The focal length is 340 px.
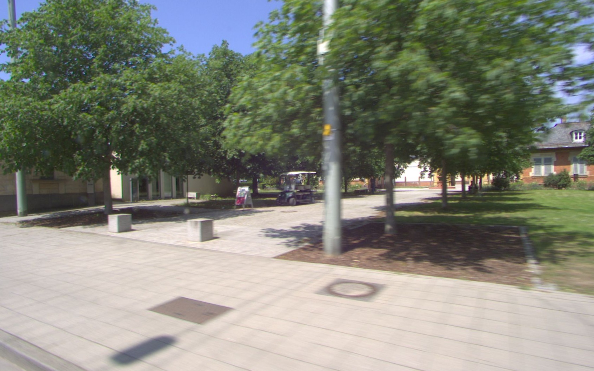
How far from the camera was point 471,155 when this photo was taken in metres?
5.43

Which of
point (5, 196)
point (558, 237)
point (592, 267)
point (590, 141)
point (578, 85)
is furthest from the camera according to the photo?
point (590, 141)

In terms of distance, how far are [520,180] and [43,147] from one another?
155 feet

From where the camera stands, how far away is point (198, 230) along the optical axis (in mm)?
8364

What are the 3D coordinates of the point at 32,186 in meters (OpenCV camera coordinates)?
(-13.15, 0.03, 16.93)

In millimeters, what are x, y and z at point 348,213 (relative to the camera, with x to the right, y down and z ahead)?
(2190, 1120, 14539)

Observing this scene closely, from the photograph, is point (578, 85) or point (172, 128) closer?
point (578, 85)

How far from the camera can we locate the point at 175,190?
25.5 m

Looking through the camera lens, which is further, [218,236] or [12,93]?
[12,93]

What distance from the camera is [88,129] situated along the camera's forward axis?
11.1 m

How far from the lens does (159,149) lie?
40.3 ft

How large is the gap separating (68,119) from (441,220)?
12.5 metres

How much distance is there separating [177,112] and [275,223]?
6.42 meters

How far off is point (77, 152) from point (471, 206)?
17888 mm

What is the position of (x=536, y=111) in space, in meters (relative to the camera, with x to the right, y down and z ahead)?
(3.70, -1.10, 5.38)

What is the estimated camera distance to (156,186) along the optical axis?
24.5 m

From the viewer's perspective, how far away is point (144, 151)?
1226cm

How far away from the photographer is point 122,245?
801 cm

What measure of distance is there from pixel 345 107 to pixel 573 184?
43.2 meters

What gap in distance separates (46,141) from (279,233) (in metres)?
9.41

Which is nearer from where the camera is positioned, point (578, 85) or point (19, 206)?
point (578, 85)

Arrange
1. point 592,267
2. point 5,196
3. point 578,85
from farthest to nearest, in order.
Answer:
point 5,196, point 578,85, point 592,267

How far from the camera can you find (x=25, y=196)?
52.0 ft
